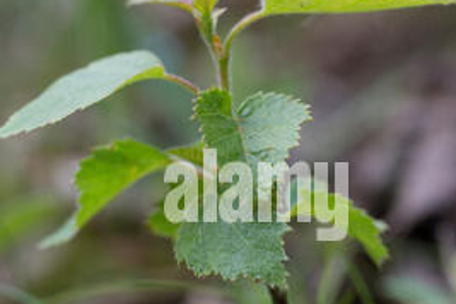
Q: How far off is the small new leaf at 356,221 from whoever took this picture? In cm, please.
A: 23.2 centimeters.
